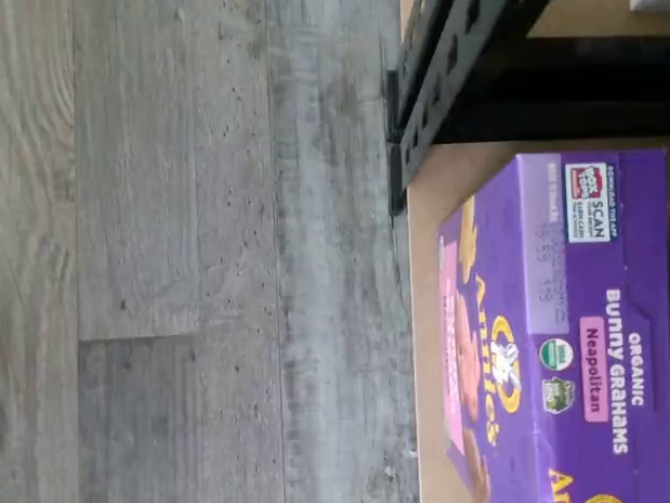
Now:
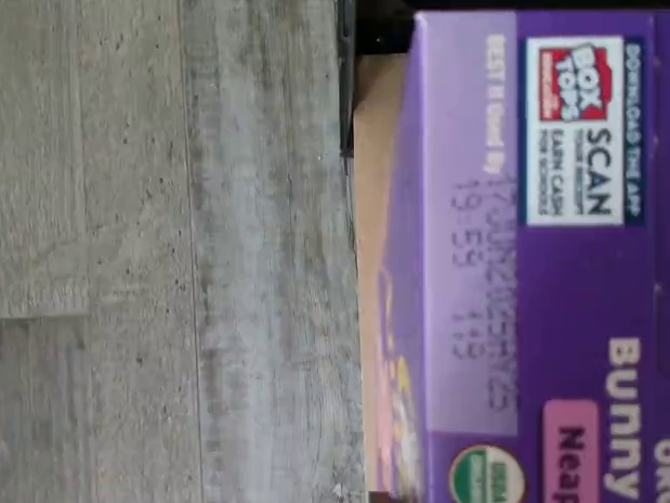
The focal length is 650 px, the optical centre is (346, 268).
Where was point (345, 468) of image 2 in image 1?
[394, 454]
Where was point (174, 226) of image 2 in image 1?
[264, 266]
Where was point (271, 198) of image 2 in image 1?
[336, 246]
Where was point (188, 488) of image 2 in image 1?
[273, 469]
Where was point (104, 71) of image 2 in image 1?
[213, 152]
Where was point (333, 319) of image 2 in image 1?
[384, 337]
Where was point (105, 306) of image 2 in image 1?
[211, 327]
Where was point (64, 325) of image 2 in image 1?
[180, 342]
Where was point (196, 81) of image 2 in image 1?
[281, 160]
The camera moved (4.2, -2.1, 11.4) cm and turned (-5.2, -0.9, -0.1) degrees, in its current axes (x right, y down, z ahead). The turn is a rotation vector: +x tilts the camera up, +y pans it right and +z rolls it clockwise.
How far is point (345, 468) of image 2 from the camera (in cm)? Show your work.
Match in image 1: (394, 454)
Lens distortion: small
Without the rotation = (394, 454) rotated by (5.2, 0.9, 0.1) degrees = (403, 392)
Disparity in y = 392 − 468 = -76 px
Pixels from centre = 392 − 268 = 124 px
Depth = (focal length × move down − pixels from centre × move ahead) / disparity = (650 × (-2.1) − 124 × 11.4) / (-76) = (-1365 − 1413.6) / (-76) = -2778.6 / (-76) = 36.6 cm
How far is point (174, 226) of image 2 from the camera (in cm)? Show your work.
Match in image 1: (264, 266)
Lens distortion: small
Without the rotation = (264, 266) rotated by (5.2, 0.9, 0.1) degrees = (274, 207)
Disparity in x = 274 − 174 = 100 px
Pixels from centre = 274 − 346 = -72 px
Depth = (focal length × move right − pixels from centre × move ahead) / disparity = (650 × 4.2 − (-72) × 11.4) / 100 = (2730 − (-820.8)) / 100 = 3550.8 / 100 = 35.5 cm
